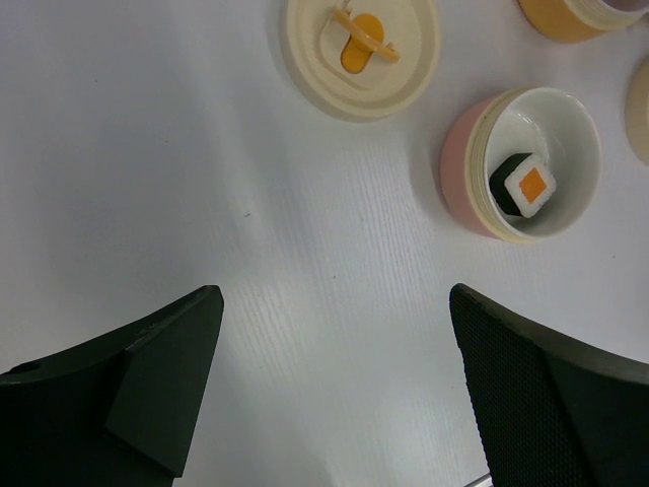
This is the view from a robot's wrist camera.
Of the orange-print lid near (x=325, y=71) and the orange-centred sushi roll near (x=528, y=186), the object farther from the gripper's fingertips is the orange-centred sushi roll.
To line up with the gripper, the pink-rimmed bowl near (x=458, y=178) should be shifted sideways, as seen in the image, to the left.
Along the image's vertical axis, the pink-rimmed bowl near (x=458, y=178) is displaced from the orange-print lid near (x=325, y=71) in this direction: down.
